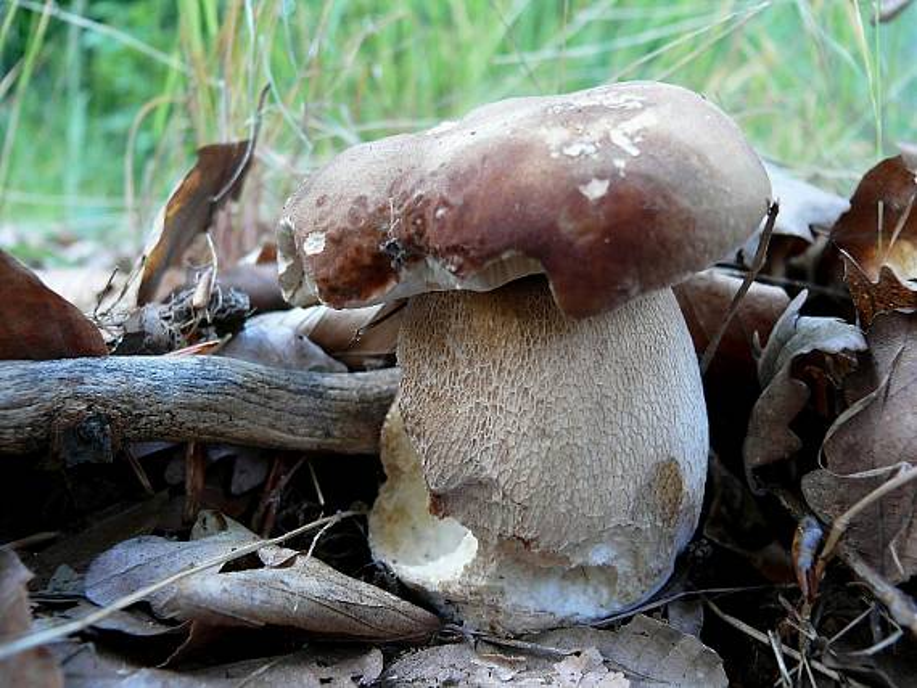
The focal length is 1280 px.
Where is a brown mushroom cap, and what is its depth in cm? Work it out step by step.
Pixel: (531, 203)
Edge pixels: (280, 237), (763, 169)
Size in pixels = √((763 - 280)² + (237 - 169)²) = 488 px
Physical size ≈ 9.5 cm
Depth = focal length · physical size / size in pixels = 1280 · 9.5 / 488 = 24.9 cm
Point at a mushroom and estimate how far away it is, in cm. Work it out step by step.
Pixel: (534, 338)
Edge pixels: (520, 627), (544, 97)
Size in pixels = √((544 - 520)² + (627 - 97)²) = 531 px
Physical size ≈ 11.4 cm
Depth = focal length · physical size / size in pixels = 1280 · 11.4 / 531 = 27.5 cm
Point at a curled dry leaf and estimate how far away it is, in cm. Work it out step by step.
Pixel: (253, 587)
Edge pixels: (95, 561), (436, 619)
Size in pixels = √((436 - 95)² + (619 - 561)²) = 346 px
Physical size ≈ 7.4 cm
Depth = focal length · physical size / size in pixels = 1280 · 7.4 / 346 = 27.4 cm
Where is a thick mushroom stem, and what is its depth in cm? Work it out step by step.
Pixel: (541, 455)
Edge pixels: (457, 610), (657, 291)
Size in pixels = √((657 - 457)² + (610 - 291)²) = 377 px
Physical size ≈ 8.3 cm
Depth = focal length · physical size / size in pixels = 1280 · 8.3 / 377 = 28.2 cm
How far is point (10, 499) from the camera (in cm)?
30.1
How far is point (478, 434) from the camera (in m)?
0.281
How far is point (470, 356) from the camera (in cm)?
28.2
